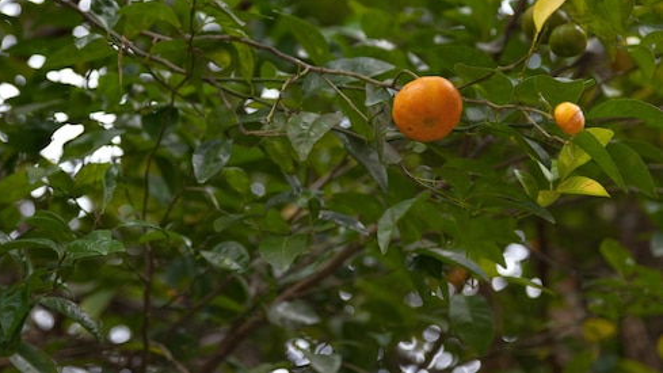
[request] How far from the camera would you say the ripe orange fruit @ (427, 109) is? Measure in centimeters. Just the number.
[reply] 143
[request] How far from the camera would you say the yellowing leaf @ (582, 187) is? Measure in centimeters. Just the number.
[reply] 148
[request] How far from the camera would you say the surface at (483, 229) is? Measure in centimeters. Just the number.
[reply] 170
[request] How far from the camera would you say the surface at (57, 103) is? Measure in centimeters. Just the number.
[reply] 189
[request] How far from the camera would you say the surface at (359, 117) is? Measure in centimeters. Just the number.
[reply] 160
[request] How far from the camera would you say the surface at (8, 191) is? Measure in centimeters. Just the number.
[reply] 181
